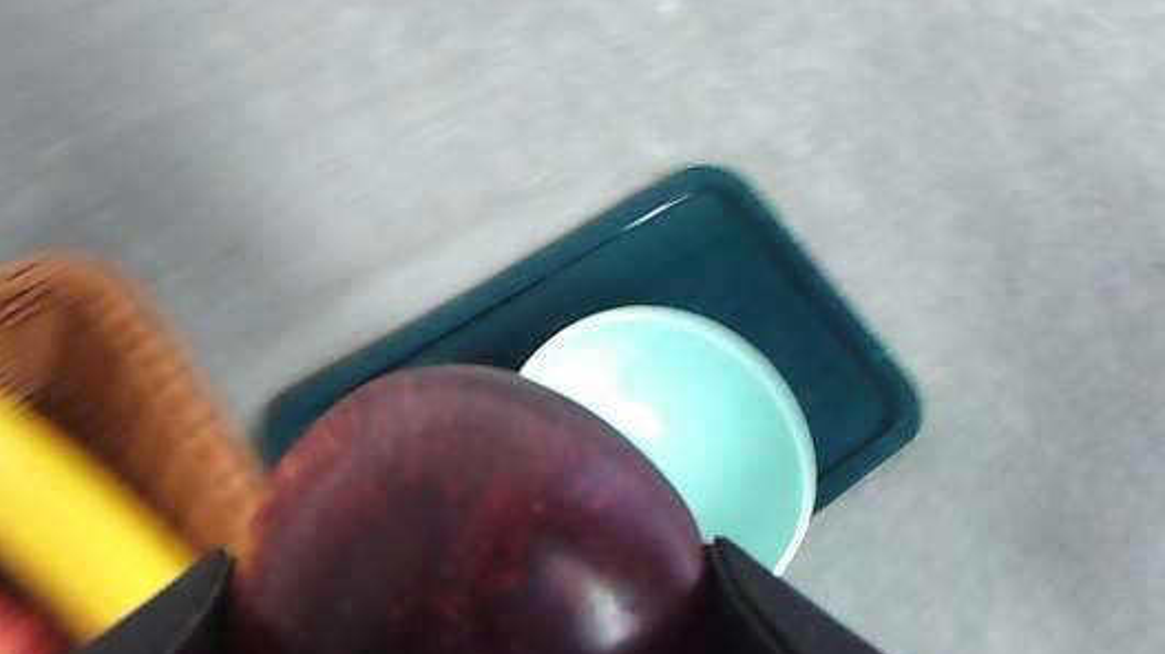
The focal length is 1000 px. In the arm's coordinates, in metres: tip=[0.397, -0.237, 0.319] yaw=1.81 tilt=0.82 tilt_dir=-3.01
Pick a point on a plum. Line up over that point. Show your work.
Plum: pixel (469, 635)
Where the gripper would land: (482, 573)
Gap right in the picture ≈ -0.004 m
Gap up in the picture ≈ -0.011 m
Picture right, in the arm's axes = (cos(yaw), sin(yaw)) = (cos(1.81), sin(1.81)) = (-0.237, 0.972)
Picture up, in the arm's axes = (-sin(yaw), cos(yaw)) = (-0.972, -0.237)
Move = gap right × picture right + gap up × picture up = -0.004 × (-0.237, 0.972) + (-0.011) × (-0.972, -0.237) = (0.012, -0.001) m
Target = tip + move = (0.397, -0.237) + (0.012, -0.001) = (0.409, -0.238) m
Distance to move = √(0.012² + (-0.001)²) = 0.012 m
Lined up already (within 0.02 m)? 0.012 < 0.02, so yes
